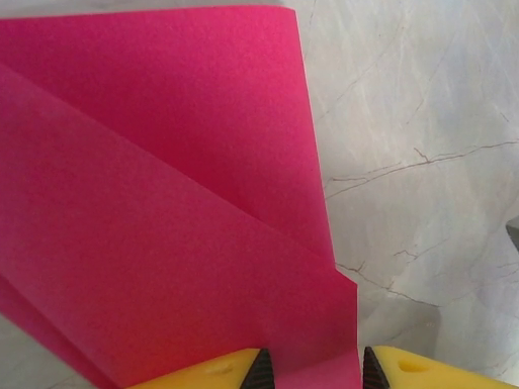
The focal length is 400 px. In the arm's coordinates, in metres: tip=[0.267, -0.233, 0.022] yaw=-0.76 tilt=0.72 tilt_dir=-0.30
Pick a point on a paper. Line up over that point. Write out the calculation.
Paper: pixel (162, 245)
Going straight down, the gripper lands at: (301, 358)
Offset right in the picture ≈ -0.031 m
Offset up in the picture ≈ 0.034 m
Picture right, in the arm's axes = (cos(yaw), sin(yaw)) = (cos(-0.76), sin(-0.76)) = (0.725, -0.689)
Picture up, in the arm's axes = (-sin(yaw), cos(yaw)) = (0.689, 0.725)
Move = offset right × picture right + offset up × picture up = -0.031 × (0.725, -0.689) + 0.034 × (0.689, 0.725) = (0.001, 0.046) m
Target = tip + move = (0.267, -0.233) + (0.001, 0.046) = (0.268, -0.187) m
Length of the move = √(0.001² + 0.046²) = 0.046 m
Lined up to begin with (within 0.02 m)? 0.046 ≥ 0.02, so no
